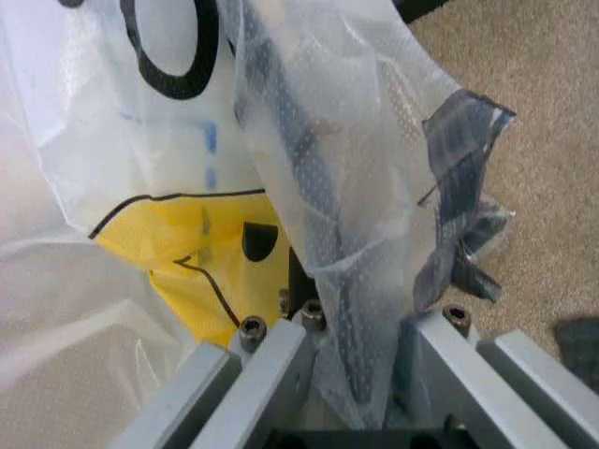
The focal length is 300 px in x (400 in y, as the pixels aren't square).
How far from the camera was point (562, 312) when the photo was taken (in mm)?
345

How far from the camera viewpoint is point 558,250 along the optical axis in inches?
14.02

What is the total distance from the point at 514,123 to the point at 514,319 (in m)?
0.188

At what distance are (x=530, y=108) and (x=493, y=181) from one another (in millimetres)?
84

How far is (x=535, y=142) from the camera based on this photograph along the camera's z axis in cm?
37.9

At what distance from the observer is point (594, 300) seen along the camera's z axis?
337 mm

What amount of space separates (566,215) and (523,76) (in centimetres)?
14.5

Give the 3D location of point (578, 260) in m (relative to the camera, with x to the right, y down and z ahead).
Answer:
(0.330, 0.030, 0.348)

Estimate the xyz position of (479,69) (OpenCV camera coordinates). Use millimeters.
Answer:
(252, -162, 411)

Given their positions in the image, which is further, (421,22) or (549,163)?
(421,22)

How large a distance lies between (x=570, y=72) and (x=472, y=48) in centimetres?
11.5

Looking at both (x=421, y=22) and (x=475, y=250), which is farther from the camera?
(x=421, y=22)

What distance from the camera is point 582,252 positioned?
0.348 m

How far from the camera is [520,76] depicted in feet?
1.290

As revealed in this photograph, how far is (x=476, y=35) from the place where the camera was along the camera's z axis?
41.7 centimetres

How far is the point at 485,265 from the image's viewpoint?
14.92 inches

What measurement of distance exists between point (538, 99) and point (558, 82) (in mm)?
25

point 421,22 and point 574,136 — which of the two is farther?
point 421,22

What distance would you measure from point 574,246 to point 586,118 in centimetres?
12.0

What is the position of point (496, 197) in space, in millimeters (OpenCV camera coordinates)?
(258, -28, 386)

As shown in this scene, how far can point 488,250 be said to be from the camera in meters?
0.380
